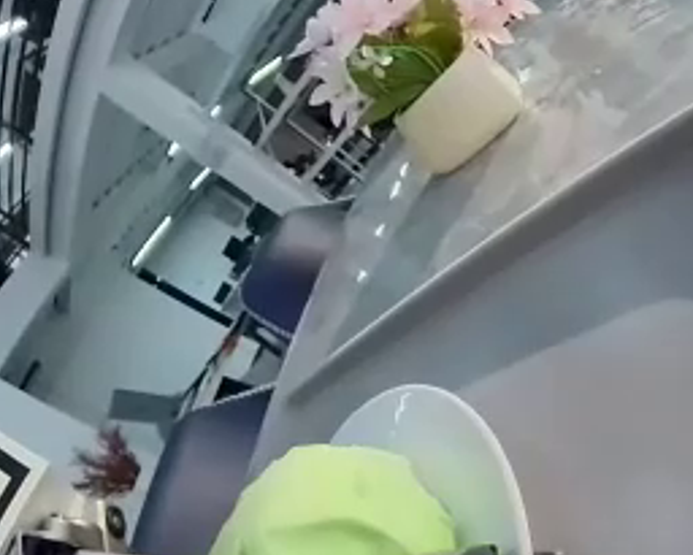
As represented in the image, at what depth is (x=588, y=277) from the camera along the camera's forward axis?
0.145m

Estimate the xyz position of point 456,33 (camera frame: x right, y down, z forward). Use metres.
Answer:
(0.085, -0.227, 0.353)

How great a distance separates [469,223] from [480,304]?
4.90 inches

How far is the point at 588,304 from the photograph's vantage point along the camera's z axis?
0.137m

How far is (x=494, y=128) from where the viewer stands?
14.47 inches

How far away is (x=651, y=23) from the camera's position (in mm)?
265

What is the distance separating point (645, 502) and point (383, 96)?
38.0 cm

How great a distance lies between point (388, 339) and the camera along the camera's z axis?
0.862 feet

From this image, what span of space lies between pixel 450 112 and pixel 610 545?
37.2 centimetres

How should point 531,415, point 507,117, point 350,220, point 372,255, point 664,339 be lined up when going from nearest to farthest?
point 664,339
point 531,415
point 507,117
point 372,255
point 350,220

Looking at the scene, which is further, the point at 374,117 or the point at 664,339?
the point at 374,117

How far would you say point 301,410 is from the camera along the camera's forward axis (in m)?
0.341

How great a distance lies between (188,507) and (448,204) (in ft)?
1.672

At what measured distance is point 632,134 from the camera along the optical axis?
199 millimetres

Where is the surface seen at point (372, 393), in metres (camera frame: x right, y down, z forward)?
(0.014, 0.072, 0.252)

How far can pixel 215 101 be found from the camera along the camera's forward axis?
119.73 inches

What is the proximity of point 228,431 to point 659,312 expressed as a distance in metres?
0.605

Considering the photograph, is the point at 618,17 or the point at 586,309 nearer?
the point at 586,309

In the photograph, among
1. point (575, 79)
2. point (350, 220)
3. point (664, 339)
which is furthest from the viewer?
point (350, 220)

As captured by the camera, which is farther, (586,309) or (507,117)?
(507,117)

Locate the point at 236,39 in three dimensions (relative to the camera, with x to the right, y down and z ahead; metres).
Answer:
(-0.720, -1.414, 2.485)

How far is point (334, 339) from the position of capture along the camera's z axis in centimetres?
42.6

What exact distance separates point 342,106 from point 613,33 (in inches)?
10.20
